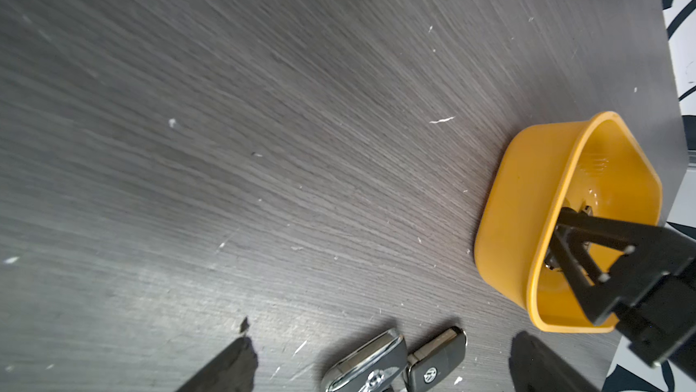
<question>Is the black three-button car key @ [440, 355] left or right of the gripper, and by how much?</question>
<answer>Approximately 50 mm right.</answer>
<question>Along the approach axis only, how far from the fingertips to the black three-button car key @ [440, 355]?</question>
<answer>About 85 mm, forward only.</answer>
